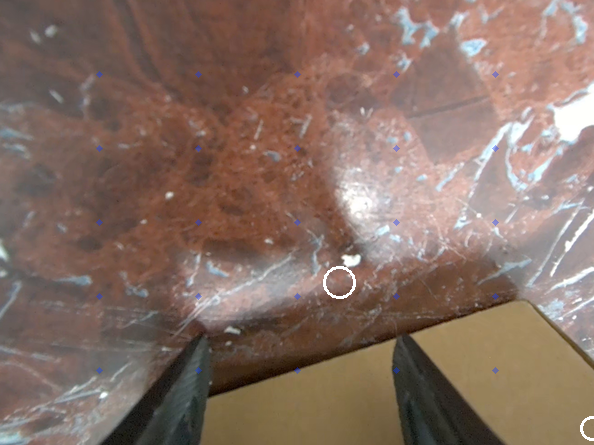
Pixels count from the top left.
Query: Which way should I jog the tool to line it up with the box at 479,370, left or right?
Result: The box at 479,370 lies to the gripper's right.
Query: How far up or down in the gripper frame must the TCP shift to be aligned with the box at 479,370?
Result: The up/down offset of the box at 479,370 from the tool axis, in the gripper's own frame, is 0.015 m down.
